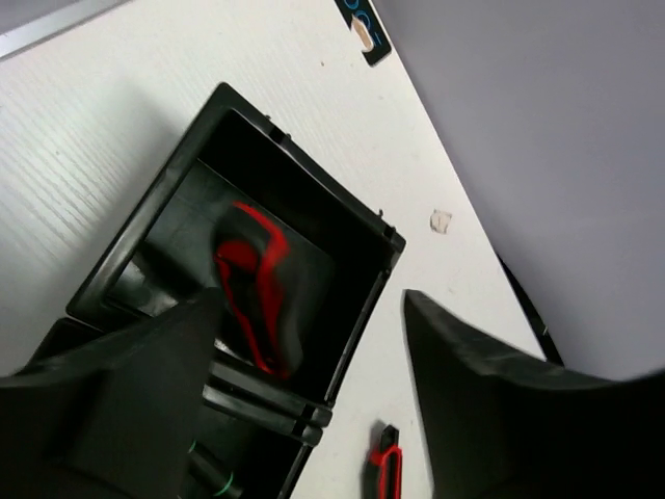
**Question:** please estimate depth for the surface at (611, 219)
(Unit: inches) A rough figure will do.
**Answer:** 14 in

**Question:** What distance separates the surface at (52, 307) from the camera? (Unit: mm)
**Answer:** 212 mm

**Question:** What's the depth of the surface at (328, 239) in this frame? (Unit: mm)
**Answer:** 283 mm

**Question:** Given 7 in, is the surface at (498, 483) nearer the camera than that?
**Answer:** yes

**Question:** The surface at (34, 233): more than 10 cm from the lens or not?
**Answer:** yes

